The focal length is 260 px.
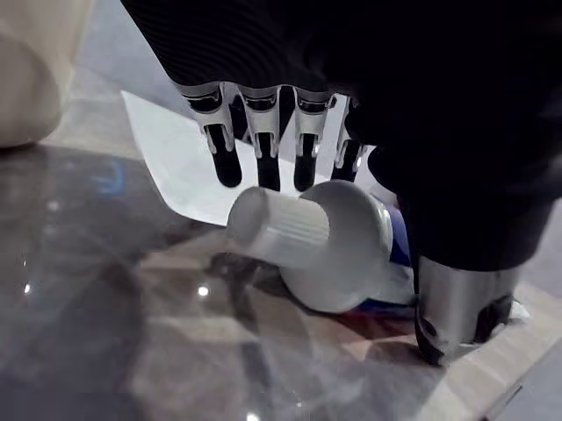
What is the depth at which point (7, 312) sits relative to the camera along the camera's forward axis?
64mm

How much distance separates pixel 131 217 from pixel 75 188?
2.9 cm

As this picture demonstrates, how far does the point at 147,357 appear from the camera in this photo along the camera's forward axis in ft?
0.222

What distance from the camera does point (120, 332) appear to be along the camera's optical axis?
7.0 cm

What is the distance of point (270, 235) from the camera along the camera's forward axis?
7.7 centimetres

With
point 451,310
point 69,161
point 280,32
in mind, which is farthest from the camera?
point 69,161

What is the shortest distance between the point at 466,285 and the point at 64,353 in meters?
0.097

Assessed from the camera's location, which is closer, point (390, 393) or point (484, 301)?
point (484, 301)

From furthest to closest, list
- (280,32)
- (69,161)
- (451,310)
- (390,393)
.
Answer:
(69,161), (390,393), (451,310), (280,32)

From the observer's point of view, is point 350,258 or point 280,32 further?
point 350,258

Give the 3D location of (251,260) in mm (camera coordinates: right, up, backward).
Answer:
(-17, -19, -117)

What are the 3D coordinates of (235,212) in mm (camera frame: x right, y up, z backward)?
(-17, 2, -82)

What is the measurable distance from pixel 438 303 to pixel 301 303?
0.143 ft

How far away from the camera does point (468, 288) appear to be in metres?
0.066

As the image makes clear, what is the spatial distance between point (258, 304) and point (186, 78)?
0.270 ft

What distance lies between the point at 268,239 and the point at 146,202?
0.285ft

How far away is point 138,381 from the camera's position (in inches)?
2.44

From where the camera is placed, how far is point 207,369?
72mm

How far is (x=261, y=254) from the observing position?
80 millimetres

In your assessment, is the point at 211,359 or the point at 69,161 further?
the point at 69,161

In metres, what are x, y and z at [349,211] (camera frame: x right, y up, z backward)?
(0.018, 0.002, -0.082)

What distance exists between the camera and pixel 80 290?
0.251 feet

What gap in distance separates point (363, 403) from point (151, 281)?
0.079 m
